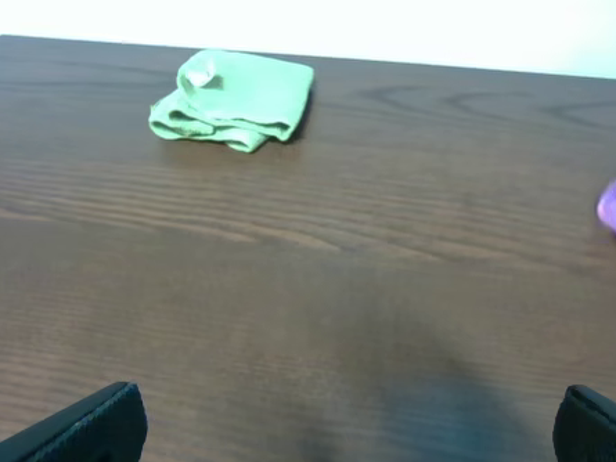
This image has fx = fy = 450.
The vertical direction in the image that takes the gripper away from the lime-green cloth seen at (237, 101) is down.
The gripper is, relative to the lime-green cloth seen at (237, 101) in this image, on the right.
